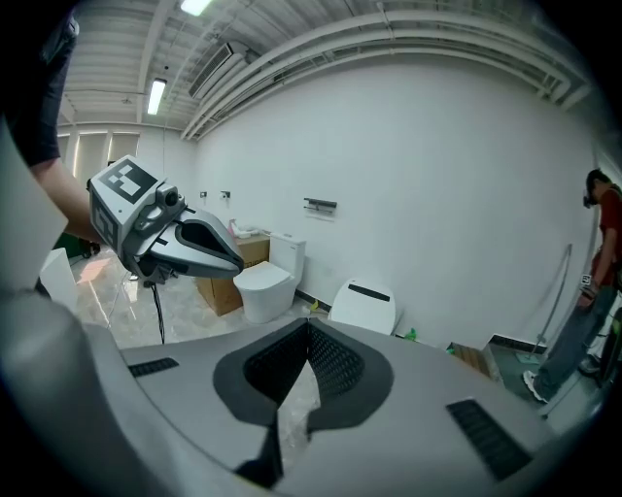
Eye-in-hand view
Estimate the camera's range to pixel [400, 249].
39.7 in.
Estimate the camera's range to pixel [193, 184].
126.9 in.
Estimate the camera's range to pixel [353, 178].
44.3 in.
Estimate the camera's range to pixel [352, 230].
47.3 in.
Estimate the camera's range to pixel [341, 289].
39.6 in.
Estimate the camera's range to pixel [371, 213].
43.0 in.
